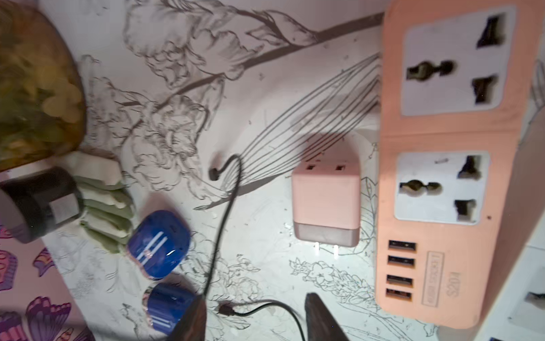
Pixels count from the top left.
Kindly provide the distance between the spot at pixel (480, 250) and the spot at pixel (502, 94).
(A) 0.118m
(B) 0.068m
B
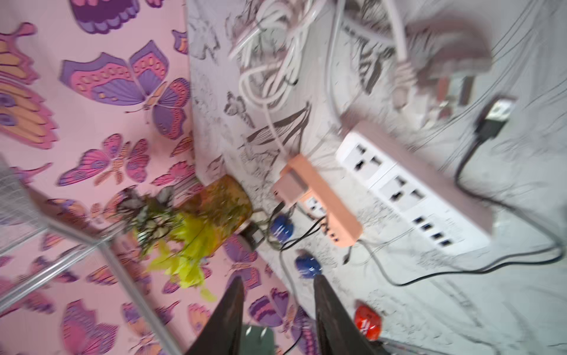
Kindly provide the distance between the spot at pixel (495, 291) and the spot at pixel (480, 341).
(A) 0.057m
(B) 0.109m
B
